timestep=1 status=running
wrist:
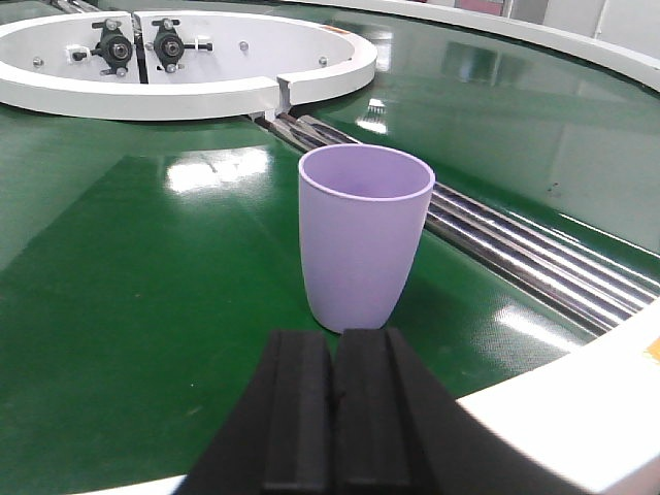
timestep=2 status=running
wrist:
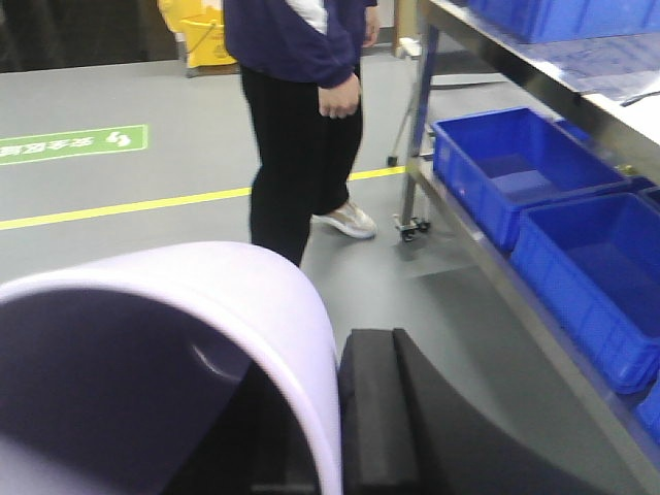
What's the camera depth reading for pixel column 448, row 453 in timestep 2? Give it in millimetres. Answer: 69 millimeters
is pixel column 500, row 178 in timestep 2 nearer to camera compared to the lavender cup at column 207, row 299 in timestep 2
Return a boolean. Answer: false
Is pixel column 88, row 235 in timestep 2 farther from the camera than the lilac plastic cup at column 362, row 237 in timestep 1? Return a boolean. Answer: true
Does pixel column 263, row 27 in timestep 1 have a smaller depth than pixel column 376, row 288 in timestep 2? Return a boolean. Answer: true
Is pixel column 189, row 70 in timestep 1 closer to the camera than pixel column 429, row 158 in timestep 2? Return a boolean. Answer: true
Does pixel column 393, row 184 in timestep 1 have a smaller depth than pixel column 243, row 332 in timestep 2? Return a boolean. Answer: false
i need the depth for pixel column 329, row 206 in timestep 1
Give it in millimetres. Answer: 262 millimeters
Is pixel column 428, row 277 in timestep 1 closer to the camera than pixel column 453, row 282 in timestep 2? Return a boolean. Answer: true
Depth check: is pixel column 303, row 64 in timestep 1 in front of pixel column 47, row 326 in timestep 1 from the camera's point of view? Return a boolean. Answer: false
